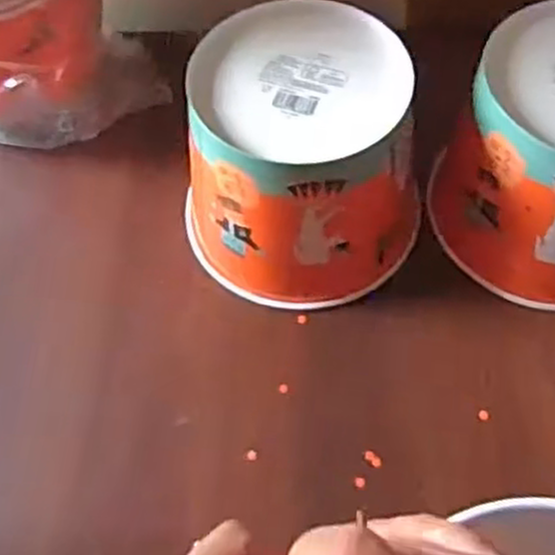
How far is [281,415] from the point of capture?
1.612ft

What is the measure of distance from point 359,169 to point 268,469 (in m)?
0.183

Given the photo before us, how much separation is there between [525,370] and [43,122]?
0.369 m

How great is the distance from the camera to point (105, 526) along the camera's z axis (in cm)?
45.1

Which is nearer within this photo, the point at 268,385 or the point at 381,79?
the point at 381,79

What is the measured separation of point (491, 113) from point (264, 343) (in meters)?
0.200

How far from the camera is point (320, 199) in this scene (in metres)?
0.438

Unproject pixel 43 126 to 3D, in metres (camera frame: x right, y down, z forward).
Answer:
(-0.169, -0.110, 0.560)

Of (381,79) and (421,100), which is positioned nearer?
(381,79)

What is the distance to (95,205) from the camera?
0.554m

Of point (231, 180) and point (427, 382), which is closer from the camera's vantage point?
point (231, 180)

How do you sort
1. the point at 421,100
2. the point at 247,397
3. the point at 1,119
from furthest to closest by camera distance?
the point at 421,100 > the point at 1,119 > the point at 247,397

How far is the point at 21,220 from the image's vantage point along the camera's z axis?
551mm

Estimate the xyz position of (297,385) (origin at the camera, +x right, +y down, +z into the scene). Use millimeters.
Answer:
(13, 65, 501)

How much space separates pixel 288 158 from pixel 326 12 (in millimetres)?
113

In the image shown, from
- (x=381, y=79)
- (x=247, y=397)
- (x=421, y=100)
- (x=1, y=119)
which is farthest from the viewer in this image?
(x=421, y=100)

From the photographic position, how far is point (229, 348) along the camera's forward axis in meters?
0.500

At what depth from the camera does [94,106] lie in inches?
22.65

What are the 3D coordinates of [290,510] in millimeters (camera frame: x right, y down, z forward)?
(8, 130, 471)

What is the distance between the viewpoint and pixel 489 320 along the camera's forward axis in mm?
518

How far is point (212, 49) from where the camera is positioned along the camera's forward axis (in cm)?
46.5

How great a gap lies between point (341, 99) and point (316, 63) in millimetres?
35

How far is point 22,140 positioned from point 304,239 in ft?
0.790
